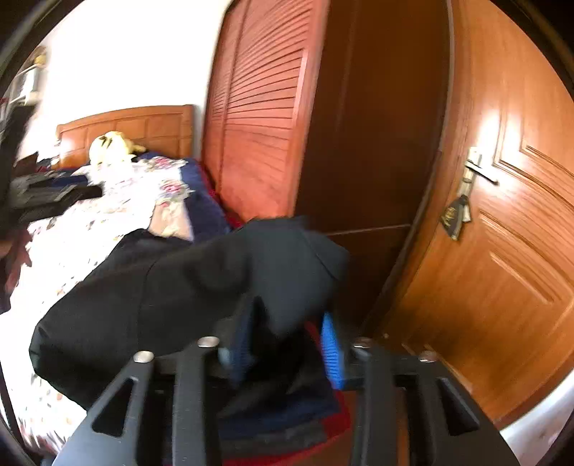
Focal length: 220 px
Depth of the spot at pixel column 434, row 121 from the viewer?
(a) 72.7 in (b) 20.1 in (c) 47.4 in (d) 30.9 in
(b)
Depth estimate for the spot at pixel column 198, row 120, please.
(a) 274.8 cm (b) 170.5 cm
(b)
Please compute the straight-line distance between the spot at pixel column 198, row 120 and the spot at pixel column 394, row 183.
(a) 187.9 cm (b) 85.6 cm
(a)
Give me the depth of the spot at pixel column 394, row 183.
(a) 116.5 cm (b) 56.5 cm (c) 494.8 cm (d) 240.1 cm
(b)
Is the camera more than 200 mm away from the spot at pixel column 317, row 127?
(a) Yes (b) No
(a)
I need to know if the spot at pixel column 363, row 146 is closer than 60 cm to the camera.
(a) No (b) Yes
(b)
